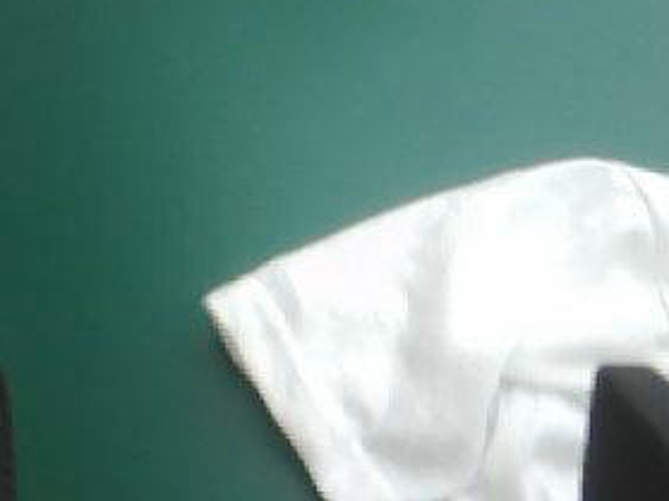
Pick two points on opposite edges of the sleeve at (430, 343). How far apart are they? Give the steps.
Physical size ≈ 14.1 cm
Edge pixels: (279, 422), (647, 231)
Apparent size = sqrt((647 - 279)^2 + (422 - 231)^2) = 415 px
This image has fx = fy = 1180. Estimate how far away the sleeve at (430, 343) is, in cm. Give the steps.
Distance = focal length * physical size / apparent size = 1180 * 14.1 / 415 = 40.1 cm
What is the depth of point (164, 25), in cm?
48.4
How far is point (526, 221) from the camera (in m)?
0.41
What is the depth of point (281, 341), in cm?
40.0
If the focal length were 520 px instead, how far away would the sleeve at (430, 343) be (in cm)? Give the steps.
Distance = focal length * physical size / apparent size = 520 * 14.1 / 415 = 17.7 cm
